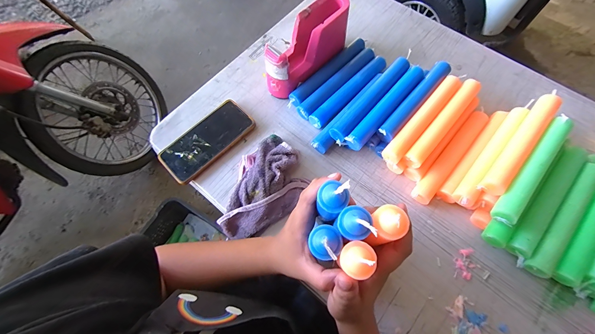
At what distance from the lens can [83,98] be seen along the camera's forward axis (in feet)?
3.046

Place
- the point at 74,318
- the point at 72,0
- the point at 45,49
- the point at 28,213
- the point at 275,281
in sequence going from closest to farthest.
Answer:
the point at 74,318
the point at 275,281
the point at 45,49
the point at 28,213
the point at 72,0

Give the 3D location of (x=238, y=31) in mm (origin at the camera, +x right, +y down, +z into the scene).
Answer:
(-359, -819, 1591)

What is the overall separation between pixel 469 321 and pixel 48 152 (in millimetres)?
1277

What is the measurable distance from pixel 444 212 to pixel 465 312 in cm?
13.8

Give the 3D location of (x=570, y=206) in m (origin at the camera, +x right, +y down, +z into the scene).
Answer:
(0.377, 0.055, 0.364)

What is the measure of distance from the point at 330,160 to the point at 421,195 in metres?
0.152

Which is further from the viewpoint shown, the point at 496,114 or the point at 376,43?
the point at 376,43

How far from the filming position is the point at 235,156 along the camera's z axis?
0.457m

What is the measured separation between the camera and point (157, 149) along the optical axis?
46.6cm

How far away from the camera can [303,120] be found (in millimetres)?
482

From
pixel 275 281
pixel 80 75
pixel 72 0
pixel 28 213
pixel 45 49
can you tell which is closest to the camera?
pixel 275 281

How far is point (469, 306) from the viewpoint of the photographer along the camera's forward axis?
0.361 meters

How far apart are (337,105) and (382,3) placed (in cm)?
32.0

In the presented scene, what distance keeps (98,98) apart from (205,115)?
0.830 metres

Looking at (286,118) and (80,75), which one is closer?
(286,118)

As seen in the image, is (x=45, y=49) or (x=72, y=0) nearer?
(x=45, y=49)

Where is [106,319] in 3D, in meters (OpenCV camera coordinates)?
(-0.142, 0.114, 0.197)

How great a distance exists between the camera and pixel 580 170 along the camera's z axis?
15.16 inches

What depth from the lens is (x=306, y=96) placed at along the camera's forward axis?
48.2 centimetres

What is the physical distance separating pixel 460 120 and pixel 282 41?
38.0 centimetres

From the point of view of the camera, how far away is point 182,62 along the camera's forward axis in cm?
147.7

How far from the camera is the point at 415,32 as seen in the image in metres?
0.562
